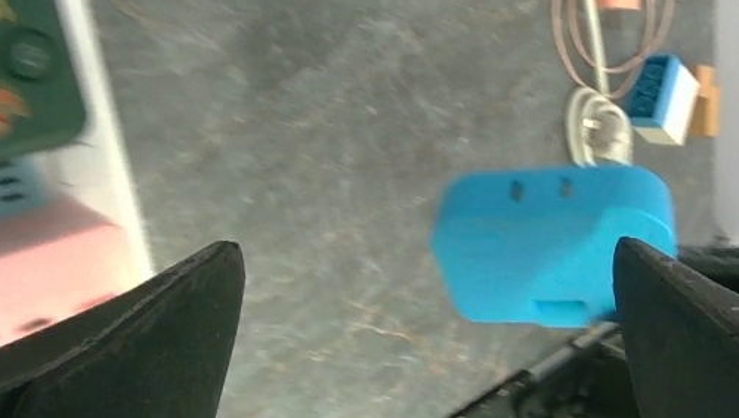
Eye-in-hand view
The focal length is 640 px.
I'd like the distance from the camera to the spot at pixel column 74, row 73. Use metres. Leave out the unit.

0.199

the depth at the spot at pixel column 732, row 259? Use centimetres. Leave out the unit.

17.9

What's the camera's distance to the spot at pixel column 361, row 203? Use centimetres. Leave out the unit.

38.4

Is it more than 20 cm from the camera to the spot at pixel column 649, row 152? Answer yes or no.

yes

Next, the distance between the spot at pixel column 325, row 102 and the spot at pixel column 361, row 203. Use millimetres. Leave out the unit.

65

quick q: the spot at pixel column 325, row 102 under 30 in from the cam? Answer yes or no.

yes

